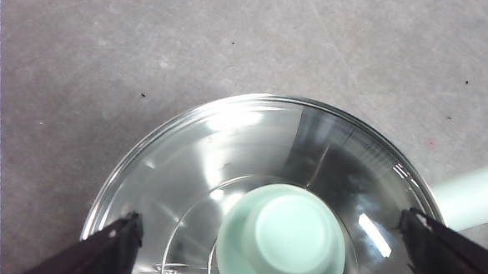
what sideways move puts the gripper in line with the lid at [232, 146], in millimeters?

left by 23mm

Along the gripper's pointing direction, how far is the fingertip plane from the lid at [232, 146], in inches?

3.3in

